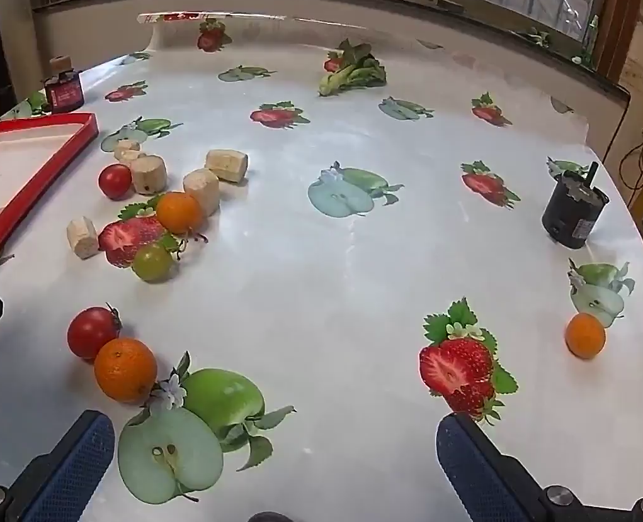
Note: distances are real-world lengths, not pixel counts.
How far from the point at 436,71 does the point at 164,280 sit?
596 millimetres

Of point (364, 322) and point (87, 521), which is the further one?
point (364, 322)

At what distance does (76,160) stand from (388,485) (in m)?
0.440

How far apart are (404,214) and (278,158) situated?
0.467 ft

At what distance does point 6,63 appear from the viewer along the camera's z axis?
1287 mm

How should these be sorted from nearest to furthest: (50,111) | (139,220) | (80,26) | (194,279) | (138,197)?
1. (194,279)
2. (139,220)
3. (138,197)
4. (50,111)
5. (80,26)

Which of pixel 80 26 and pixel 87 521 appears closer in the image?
pixel 87 521

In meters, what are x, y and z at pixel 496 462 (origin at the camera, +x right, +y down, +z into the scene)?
(0.045, 0.047, 0.079)

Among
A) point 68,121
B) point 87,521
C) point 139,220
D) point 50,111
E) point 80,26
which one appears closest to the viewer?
point 87,521

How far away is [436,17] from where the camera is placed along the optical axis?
110.9 centimetres

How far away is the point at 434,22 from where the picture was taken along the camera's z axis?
3.684 ft

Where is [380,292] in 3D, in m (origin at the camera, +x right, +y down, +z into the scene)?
(0.042, 0.022, 0.277)

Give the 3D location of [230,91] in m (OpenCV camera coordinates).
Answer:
(-0.127, -0.256, 0.528)

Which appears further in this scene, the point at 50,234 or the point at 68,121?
the point at 68,121

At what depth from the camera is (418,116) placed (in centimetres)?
53.1

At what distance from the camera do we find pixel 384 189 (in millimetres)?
375

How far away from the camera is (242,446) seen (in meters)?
0.186

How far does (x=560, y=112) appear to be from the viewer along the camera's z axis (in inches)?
23.09

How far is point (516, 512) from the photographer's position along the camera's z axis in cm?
6.3

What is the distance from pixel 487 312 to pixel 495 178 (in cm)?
22.6

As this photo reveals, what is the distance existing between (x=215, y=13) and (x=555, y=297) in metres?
0.687

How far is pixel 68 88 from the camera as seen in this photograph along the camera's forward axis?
45.0 centimetres

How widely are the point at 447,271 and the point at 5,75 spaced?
2.203 metres
